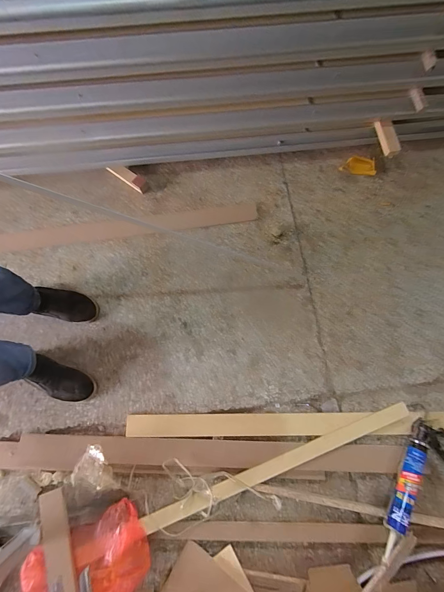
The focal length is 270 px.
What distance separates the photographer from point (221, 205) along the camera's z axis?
1016 mm

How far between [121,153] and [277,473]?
3.860ft

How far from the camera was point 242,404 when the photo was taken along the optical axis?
84.8cm

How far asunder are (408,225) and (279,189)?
496 mm

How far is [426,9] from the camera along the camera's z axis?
26.14 inches

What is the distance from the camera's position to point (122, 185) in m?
1.03

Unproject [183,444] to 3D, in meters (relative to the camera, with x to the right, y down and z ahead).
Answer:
(-0.118, 0.452, 0.815)

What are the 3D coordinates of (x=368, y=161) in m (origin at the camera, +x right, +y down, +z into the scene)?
(0.571, -0.526, 1.050)

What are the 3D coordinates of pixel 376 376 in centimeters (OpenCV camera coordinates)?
(50.0, 26.3, 87.1)

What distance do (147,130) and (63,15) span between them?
32.1 cm

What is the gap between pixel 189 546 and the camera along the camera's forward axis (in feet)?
2.53

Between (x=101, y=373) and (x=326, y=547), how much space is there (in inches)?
33.02

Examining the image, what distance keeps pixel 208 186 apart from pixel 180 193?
109mm

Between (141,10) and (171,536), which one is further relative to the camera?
(171,536)

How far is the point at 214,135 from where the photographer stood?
3.073ft

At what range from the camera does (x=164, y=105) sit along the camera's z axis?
82.4cm

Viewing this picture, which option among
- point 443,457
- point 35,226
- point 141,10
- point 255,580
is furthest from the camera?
point 35,226

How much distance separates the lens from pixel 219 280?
939 mm

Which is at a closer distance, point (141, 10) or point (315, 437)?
point (141, 10)

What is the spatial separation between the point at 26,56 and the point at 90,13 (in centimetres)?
20.5

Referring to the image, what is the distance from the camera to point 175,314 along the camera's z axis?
910 mm

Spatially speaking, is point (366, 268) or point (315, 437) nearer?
point (315, 437)

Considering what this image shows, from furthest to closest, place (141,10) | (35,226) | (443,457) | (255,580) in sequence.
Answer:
1. (35,226)
2. (443,457)
3. (255,580)
4. (141,10)
